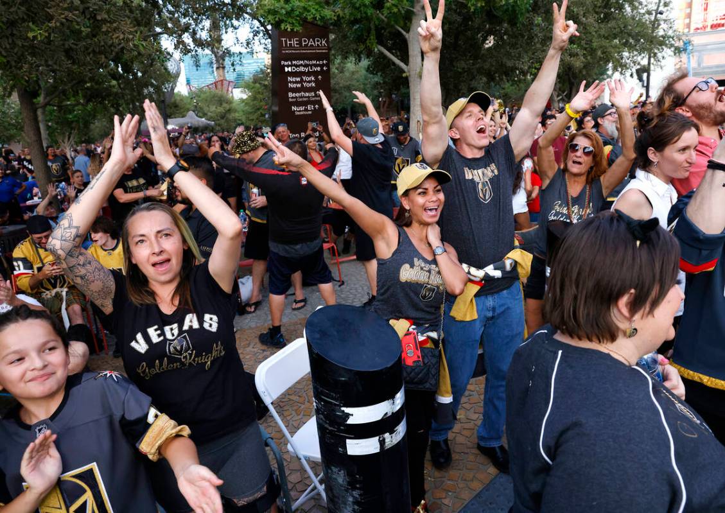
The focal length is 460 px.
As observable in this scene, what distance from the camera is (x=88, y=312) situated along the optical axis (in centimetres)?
559

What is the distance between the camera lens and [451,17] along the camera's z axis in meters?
18.9

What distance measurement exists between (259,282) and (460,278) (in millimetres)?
4408

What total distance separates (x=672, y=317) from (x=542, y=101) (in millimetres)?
2046

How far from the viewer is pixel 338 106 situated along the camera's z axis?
41.5 metres

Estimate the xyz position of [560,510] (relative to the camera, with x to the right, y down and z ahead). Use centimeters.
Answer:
(55, 70, 127)

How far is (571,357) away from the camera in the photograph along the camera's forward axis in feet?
4.43

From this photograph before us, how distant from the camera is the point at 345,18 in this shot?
47.0 feet

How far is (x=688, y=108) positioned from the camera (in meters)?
3.38

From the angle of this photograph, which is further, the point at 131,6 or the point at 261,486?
the point at 131,6

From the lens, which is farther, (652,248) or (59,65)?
(59,65)

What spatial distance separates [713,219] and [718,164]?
21cm

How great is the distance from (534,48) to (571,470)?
883 inches

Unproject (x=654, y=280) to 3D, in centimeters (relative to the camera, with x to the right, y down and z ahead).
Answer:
(84, 7, 132)

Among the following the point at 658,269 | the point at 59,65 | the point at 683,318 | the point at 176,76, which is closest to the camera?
the point at 658,269

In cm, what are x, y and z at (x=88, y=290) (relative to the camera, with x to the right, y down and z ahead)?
(-132, 16, 221)

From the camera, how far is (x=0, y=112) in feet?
101

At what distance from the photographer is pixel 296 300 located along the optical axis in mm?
6312

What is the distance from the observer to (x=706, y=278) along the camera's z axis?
2.08 meters

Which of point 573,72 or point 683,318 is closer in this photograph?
point 683,318

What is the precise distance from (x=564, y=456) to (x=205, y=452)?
166 cm

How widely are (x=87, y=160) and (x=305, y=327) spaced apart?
14119 mm

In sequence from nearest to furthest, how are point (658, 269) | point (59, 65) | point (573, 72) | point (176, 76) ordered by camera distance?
1. point (658, 269)
2. point (59, 65)
3. point (176, 76)
4. point (573, 72)
